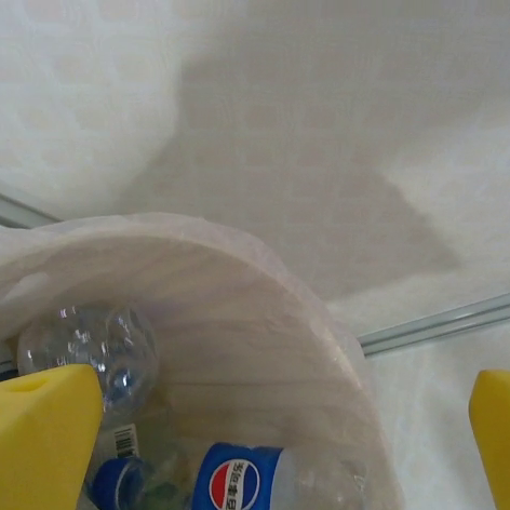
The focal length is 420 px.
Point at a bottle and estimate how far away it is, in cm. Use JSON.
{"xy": [238, 481], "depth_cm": 22.0}
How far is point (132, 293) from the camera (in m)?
0.214
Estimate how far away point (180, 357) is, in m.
0.292
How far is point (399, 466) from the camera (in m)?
0.684
